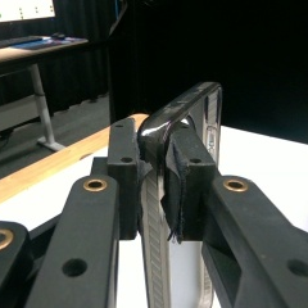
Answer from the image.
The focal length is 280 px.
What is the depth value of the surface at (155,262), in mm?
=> 102
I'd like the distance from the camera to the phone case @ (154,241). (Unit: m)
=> 0.098
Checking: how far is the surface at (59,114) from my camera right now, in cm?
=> 244.4
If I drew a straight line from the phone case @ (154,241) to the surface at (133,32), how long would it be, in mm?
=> 1491
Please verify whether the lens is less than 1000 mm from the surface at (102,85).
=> No.
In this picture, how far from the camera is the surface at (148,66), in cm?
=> 157.7
